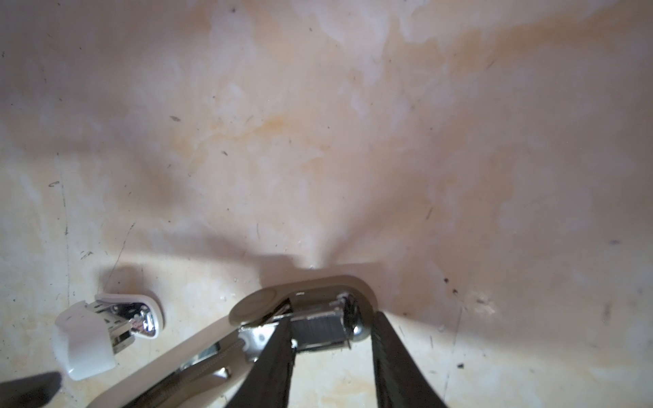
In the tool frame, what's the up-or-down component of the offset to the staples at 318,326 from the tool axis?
Up: 0.3 centimeters

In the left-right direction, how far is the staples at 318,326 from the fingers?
Left: 0.4 centimeters

